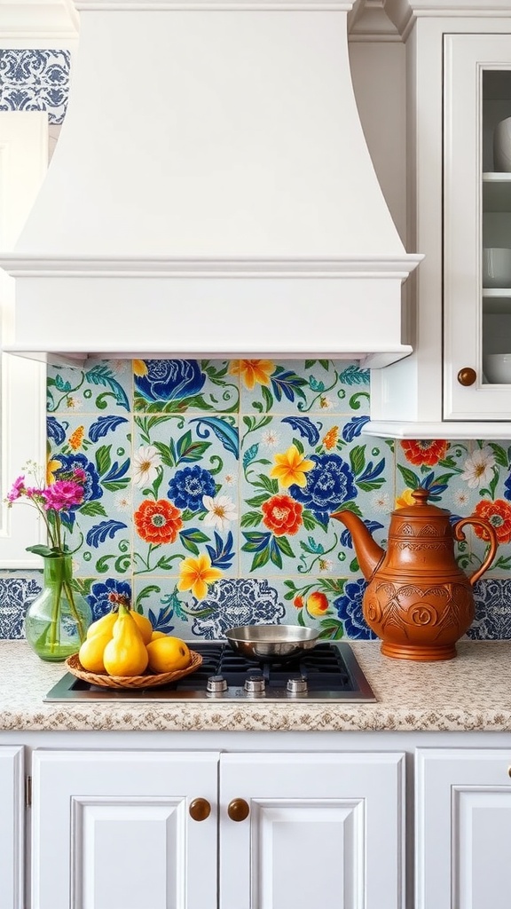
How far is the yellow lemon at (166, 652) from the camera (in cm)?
176.4
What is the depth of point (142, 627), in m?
1.86
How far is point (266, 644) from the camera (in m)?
1.87
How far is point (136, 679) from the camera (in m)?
1.70
